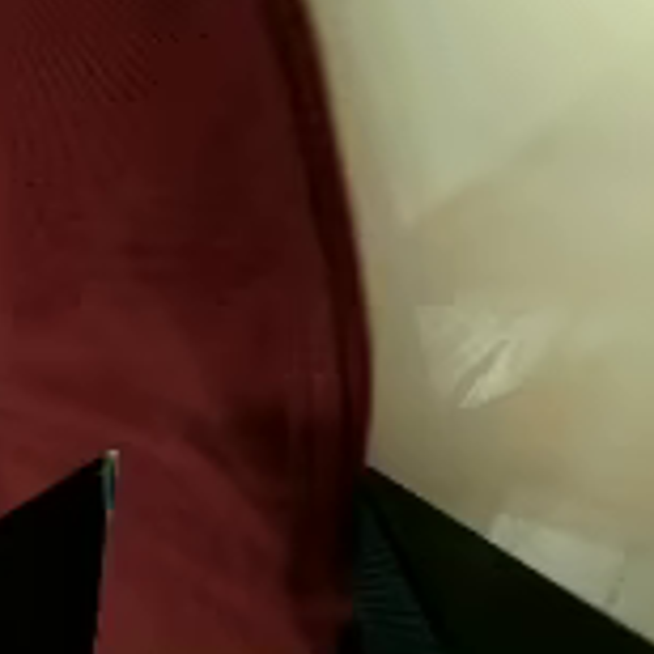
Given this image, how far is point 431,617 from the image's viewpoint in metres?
0.123

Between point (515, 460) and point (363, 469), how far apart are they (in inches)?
1.06

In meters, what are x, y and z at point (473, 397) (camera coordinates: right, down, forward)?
(0.021, 0.010, 0.145)

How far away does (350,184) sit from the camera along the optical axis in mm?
139

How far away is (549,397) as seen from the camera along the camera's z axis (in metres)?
0.135

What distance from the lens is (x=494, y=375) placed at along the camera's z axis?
0.140m

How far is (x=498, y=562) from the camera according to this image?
125 millimetres

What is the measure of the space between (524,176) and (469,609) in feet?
0.169

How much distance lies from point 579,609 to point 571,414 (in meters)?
0.029

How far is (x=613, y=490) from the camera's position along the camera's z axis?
137 millimetres

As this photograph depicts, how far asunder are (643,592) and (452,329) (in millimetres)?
46

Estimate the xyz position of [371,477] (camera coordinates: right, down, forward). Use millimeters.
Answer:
(7, 24, 157)

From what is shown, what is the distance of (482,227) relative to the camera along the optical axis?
12.8 centimetres

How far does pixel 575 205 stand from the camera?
0.388ft

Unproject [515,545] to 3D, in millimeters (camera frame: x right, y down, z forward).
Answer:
(29, 34, 155)

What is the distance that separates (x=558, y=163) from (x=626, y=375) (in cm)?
2.9

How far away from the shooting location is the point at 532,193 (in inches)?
4.77

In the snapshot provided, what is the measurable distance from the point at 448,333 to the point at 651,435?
0.030m
